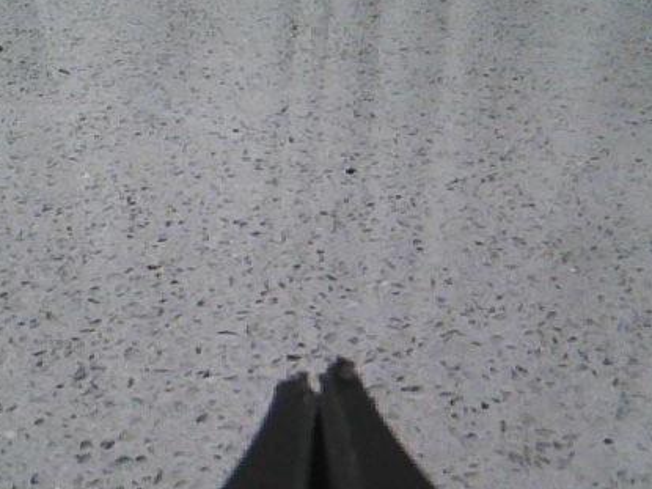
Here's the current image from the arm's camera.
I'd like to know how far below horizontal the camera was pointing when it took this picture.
39 degrees
